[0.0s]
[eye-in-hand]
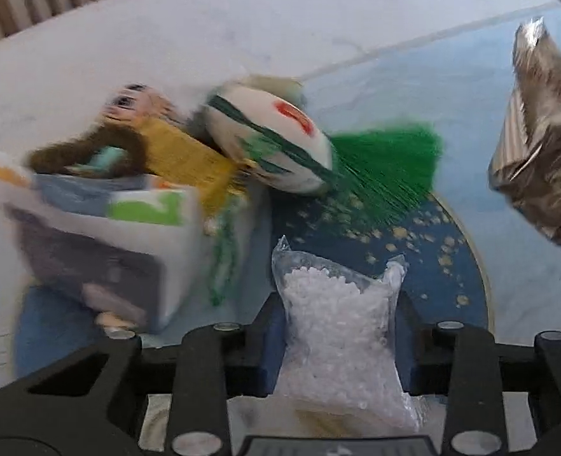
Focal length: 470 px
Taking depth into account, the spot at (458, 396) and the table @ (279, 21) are 16 in apart.
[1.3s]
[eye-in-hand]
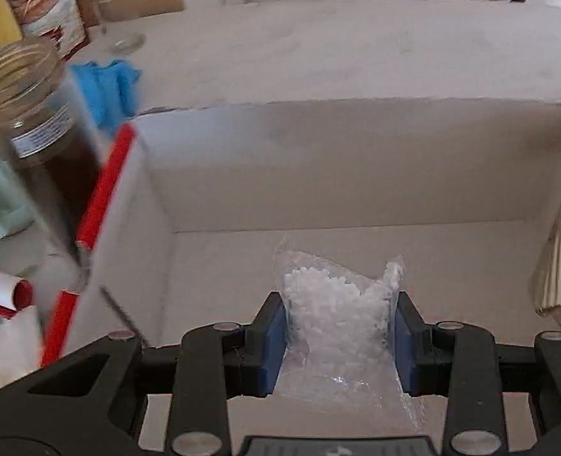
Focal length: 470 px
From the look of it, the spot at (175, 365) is 4 in from the camera.
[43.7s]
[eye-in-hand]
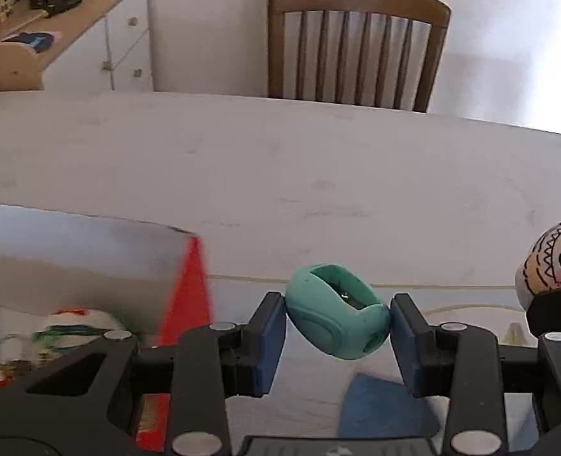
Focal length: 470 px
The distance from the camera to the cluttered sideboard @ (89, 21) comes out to 31 in.
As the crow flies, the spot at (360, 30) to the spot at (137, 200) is 34 in.
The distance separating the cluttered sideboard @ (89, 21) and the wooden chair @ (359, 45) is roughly 26 in.
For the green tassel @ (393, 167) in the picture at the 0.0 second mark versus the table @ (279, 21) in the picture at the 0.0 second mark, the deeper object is the table.
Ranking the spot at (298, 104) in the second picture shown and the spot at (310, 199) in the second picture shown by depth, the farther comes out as the spot at (310, 199) in the second picture shown.
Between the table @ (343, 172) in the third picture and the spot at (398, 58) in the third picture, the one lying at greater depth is the spot at (398, 58) in the third picture.
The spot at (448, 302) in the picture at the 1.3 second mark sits 11 in from the camera.
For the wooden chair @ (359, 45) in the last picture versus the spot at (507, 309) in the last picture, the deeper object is the wooden chair @ (359, 45) in the last picture.
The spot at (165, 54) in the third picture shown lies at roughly 48 in from the camera.
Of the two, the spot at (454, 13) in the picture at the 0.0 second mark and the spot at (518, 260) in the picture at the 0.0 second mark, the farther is the spot at (454, 13) in the picture at the 0.0 second mark.
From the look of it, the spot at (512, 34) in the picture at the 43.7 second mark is 45 in from the camera.
